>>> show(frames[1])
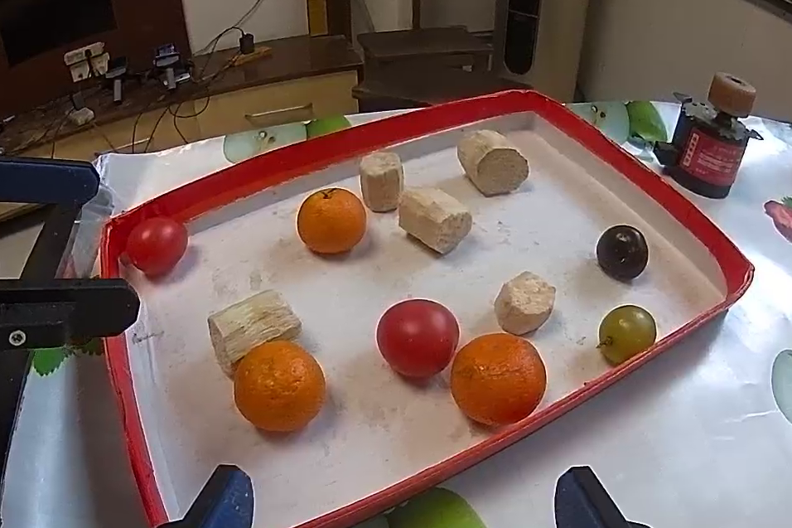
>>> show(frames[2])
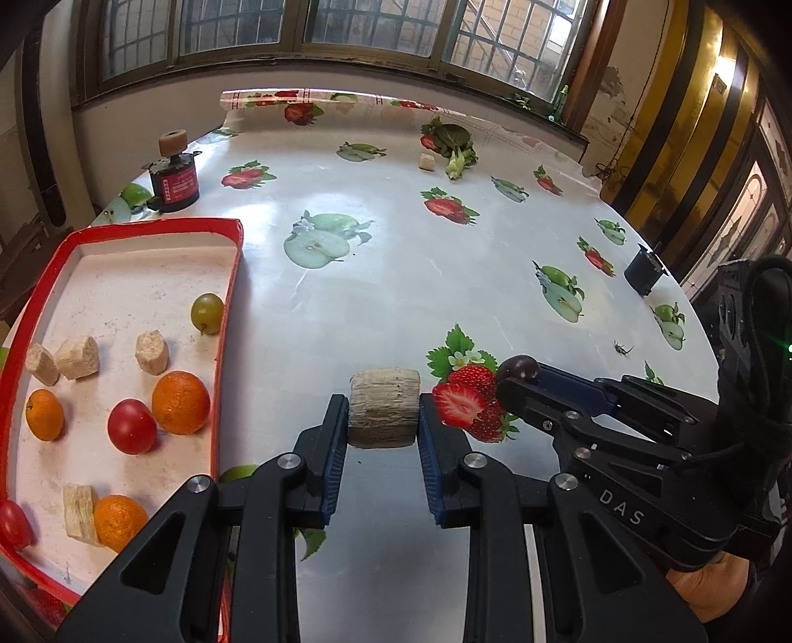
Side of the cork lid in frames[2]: left.
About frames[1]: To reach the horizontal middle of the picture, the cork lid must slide left.
